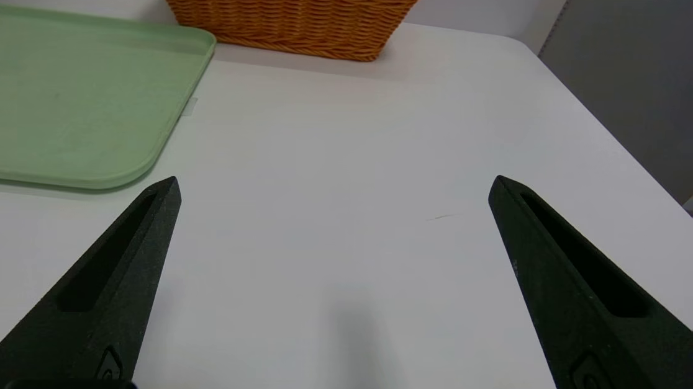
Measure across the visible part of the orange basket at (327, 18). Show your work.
Physical size ≈ 23.8 cm
Edges: (177, 21), (401, 21)
Apparent size = 401 − 177 = 224 px
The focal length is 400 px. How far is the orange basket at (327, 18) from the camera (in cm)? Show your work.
Depth = focal length × physical size ÷ apparent size = 400 × 23.8 ÷ 224 = 42.5 cm
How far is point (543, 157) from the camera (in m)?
0.35
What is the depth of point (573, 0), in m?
0.60
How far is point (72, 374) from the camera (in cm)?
6.1
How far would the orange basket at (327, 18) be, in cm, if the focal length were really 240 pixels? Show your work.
Depth = focal length × physical size ÷ apparent size = 240 × 23.8 ÷ 224 = 25.5 cm
